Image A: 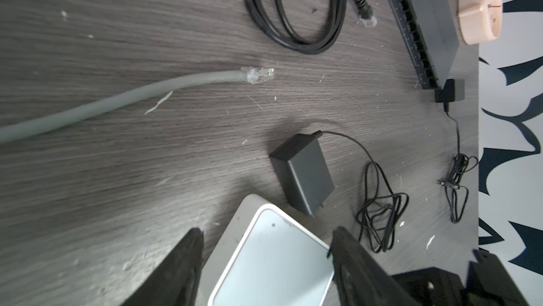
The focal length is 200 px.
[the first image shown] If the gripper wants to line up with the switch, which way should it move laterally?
Right.

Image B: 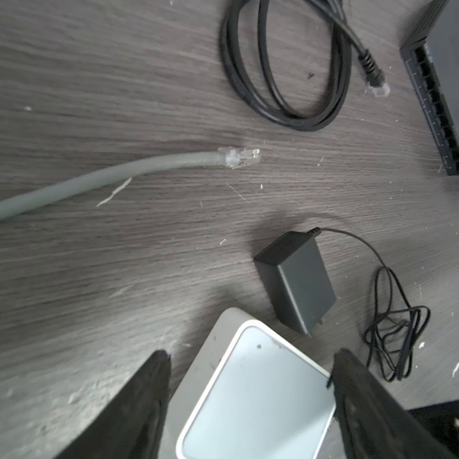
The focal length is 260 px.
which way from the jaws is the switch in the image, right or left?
Right.

